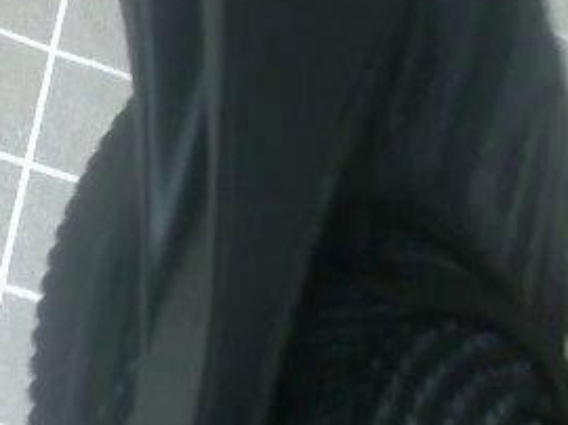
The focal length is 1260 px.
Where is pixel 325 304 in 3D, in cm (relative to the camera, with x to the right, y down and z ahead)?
(0.4, 0.9, 12.1)

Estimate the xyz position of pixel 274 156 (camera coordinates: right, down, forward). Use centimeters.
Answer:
(-0.1, -0.5, 11.3)

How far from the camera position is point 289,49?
0.370 ft

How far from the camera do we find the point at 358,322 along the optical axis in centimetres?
12.1

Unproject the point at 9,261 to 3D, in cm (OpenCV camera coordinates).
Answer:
(-9.3, 1.7, 42.6)

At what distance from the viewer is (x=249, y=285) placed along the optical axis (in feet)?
0.374

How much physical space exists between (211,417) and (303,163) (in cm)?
2.4

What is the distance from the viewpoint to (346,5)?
0.373 feet

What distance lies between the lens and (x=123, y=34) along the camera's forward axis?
487 mm

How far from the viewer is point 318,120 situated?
0.114 meters

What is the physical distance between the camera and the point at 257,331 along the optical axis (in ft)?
0.375

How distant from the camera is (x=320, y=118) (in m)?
0.114

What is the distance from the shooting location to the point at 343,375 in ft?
0.388
